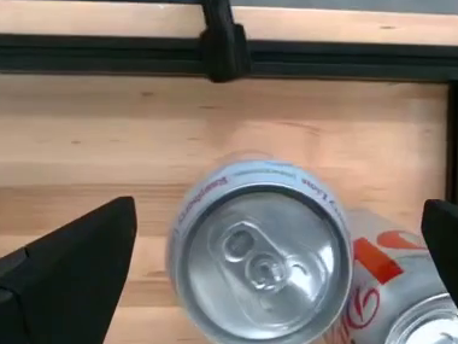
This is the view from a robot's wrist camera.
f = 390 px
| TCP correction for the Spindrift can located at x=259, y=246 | 0.8 centimetres left, 1.2 centimetres down |
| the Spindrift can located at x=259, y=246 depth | 11.4 centimetres |
